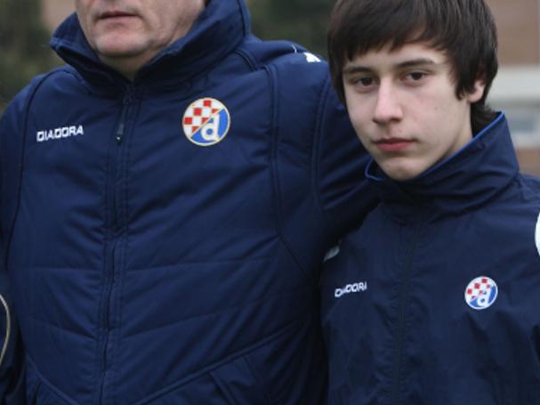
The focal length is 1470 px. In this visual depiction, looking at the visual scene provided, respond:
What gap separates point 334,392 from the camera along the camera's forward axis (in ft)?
9.47

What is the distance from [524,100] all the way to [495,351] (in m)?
33.2

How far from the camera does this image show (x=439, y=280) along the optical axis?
9.29ft

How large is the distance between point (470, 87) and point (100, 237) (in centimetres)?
80

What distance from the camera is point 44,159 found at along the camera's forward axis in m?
3.14

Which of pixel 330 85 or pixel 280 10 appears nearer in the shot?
pixel 330 85

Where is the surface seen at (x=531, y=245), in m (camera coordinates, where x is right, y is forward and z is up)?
(0.49, 2.80, -0.08)

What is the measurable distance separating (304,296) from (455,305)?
0.34 m

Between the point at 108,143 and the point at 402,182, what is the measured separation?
0.62 meters

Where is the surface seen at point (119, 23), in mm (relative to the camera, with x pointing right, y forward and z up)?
(-309, 3006, 369)

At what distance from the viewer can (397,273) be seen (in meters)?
2.87

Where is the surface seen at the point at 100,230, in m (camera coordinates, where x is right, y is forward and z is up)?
(-0.35, 3.00, -0.06)

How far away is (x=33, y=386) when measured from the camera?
2.99 metres

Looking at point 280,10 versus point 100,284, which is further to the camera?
point 280,10

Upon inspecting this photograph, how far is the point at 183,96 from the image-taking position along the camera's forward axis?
10.0 ft

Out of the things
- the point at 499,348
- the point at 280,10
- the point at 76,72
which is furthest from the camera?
the point at 280,10

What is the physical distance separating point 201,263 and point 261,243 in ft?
0.42

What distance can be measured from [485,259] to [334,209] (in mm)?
345

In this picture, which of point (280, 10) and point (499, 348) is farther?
point (280, 10)

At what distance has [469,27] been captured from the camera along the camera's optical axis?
2911mm

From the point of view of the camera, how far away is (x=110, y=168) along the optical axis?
3.02 metres

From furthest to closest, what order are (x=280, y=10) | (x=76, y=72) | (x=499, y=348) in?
1. (x=280, y=10)
2. (x=76, y=72)
3. (x=499, y=348)

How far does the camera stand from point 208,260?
295 cm
